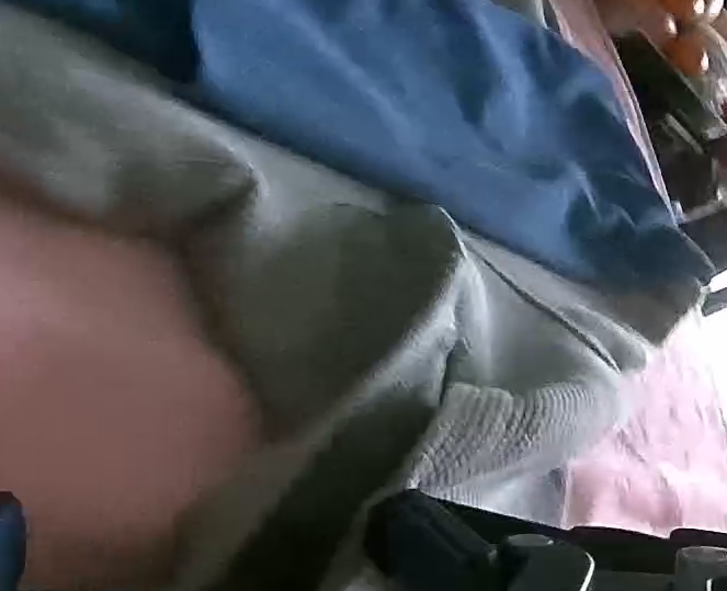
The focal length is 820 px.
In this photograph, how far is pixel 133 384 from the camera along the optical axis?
0.626ft

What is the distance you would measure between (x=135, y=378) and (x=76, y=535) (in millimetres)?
43

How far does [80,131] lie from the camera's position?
194mm

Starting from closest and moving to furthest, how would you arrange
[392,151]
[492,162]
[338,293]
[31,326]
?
[31,326] < [338,293] < [392,151] < [492,162]

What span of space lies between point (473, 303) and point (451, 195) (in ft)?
0.18

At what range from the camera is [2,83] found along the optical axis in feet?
0.60

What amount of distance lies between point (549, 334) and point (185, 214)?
0.17 metres

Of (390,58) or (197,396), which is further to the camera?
(390,58)

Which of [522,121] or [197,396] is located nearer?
[197,396]

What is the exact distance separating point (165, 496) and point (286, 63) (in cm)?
14.9

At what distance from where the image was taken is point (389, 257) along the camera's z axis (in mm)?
256

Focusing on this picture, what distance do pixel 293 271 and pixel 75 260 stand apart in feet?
0.21

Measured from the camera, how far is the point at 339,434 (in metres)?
0.19

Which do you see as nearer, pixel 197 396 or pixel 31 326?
pixel 31 326

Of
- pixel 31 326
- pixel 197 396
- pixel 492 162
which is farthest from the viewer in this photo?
pixel 492 162

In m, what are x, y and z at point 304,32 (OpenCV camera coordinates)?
(-0.019, -0.094, 0.282)

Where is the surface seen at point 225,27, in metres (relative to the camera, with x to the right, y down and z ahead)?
(-0.041, -0.084, 0.243)

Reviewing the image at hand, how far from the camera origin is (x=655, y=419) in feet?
1.40

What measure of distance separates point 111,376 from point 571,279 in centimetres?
26.1

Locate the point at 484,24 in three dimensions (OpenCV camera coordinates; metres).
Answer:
(0.062, -0.131, 0.382)

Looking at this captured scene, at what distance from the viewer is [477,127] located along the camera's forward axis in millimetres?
370

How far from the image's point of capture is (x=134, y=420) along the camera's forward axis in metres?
0.19

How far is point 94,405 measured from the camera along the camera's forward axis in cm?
18.1
